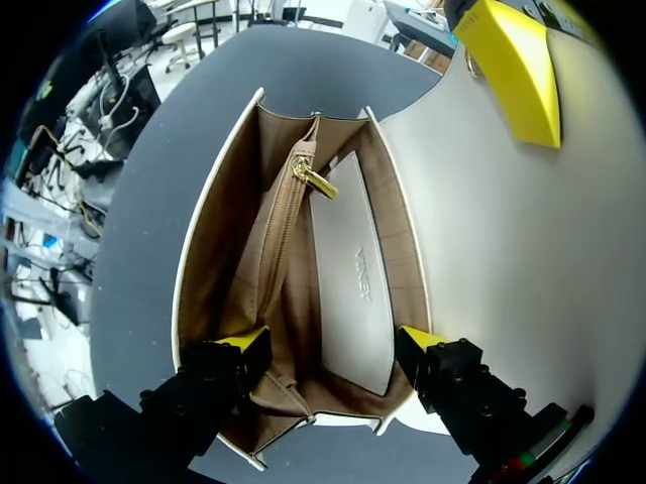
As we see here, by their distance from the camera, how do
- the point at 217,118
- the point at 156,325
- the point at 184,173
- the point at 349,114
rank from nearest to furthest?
1. the point at 156,325
2. the point at 184,173
3. the point at 217,118
4. the point at 349,114

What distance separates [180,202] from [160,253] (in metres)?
0.057

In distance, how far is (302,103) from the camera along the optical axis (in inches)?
9.36

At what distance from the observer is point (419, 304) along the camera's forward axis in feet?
0.354

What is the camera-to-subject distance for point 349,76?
276 millimetres

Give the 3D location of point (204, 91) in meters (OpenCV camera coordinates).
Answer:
(-0.194, -0.239, 0.207)

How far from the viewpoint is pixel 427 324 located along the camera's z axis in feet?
0.341

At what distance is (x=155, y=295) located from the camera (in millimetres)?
153

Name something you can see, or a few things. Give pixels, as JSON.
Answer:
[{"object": "white flat pocket", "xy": [353, 282]}]

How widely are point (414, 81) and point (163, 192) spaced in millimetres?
491

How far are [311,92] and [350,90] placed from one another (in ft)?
0.216

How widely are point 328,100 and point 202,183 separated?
0.667ft

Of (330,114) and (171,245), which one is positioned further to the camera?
(330,114)

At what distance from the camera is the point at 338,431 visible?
168 millimetres

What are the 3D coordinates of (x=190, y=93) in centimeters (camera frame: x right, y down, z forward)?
(-21.9, -24.0, 20.1)

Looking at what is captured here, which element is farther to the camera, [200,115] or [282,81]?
[282,81]

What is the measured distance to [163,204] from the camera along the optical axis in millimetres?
171

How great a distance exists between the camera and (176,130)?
187 mm
